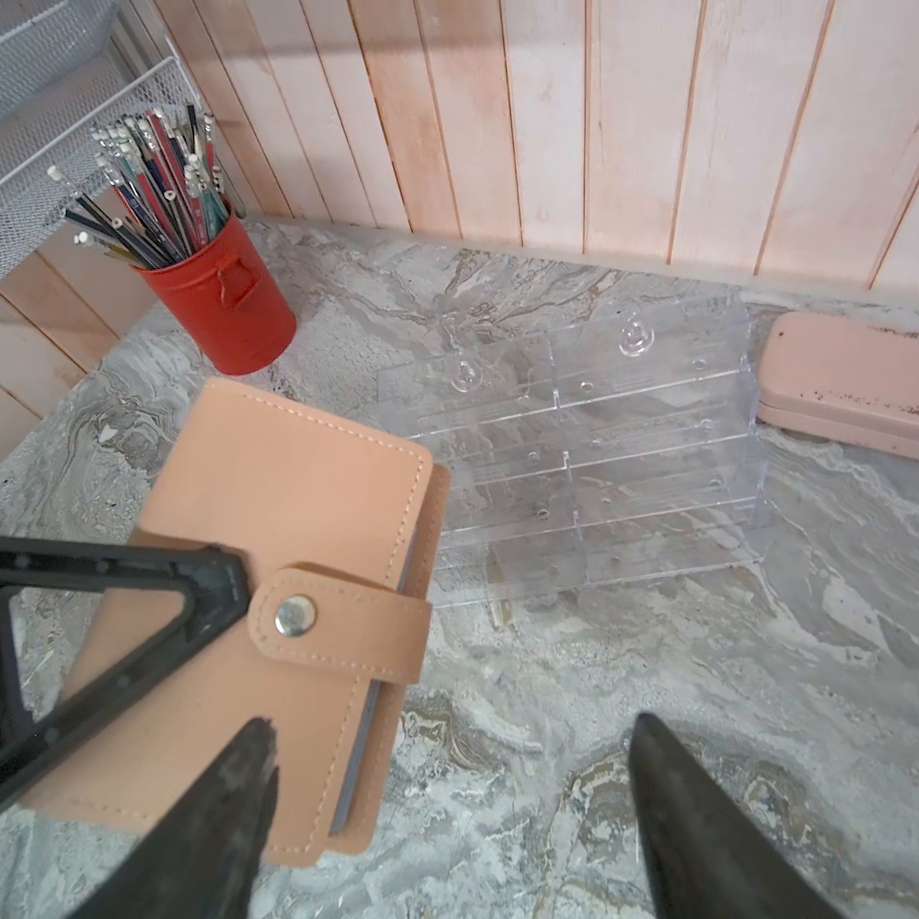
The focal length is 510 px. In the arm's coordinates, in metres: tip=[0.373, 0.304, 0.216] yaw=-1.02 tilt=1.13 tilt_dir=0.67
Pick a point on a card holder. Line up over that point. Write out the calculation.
Card holder: at (282, 483)
Spot straight below the gripper: (560, 825)
Gap right in the picture: about -0.048 m
Gap up in the picture: about 0.060 m
Picture right, in the arm's axes = (cos(yaw), sin(yaw)) = (cos(-1.02), sin(-1.02)) = (0.523, -0.852)
Picture up, in the arm's axes = (-sin(yaw), cos(yaw)) = (0.852, 0.523)
Move = gap right * picture right + gap up * picture up = -0.048 * (0.523, -0.852) + 0.060 * (0.852, 0.523) = (0.026, 0.072) m
New position = tip + move = (0.373, 0.304) + (0.026, 0.072) = (0.399, 0.376) m
Length of the move = sqrt(0.026^2 + 0.072^2) = 0.077 m
Lined up to begin with (within 0.02 m)? 0.077 >= 0.02, so no
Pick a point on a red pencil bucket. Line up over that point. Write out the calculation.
Red pencil bucket: at (220, 295)
Spot straight below the gripper: (560, 825)
Gap right in the picture: about -0.230 m
Gap up in the picture: about 0.338 m
Picture right, in the arm's axes = (cos(yaw), sin(yaw)) = (cos(-1.02), sin(-1.02)) = (0.523, -0.852)
Picture up, in the arm's axes = (-sin(yaw), cos(yaw)) = (0.852, 0.523)
Move = gap right * picture right + gap up * picture up = -0.230 * (0.523, -0.852) + 0.338 * (0.852, 0.523) = (0.168, 0.373) m
New position = tip + move = (0.373, 0.304) + (0.168, 0.373) = (0.541, 0.677) m
Length of the move = sqrt(0.168^2 + 0.373^2) = 0.409 m
Lined up to begin with (within 0.02 m)? 0.409 >= 0.02, so no
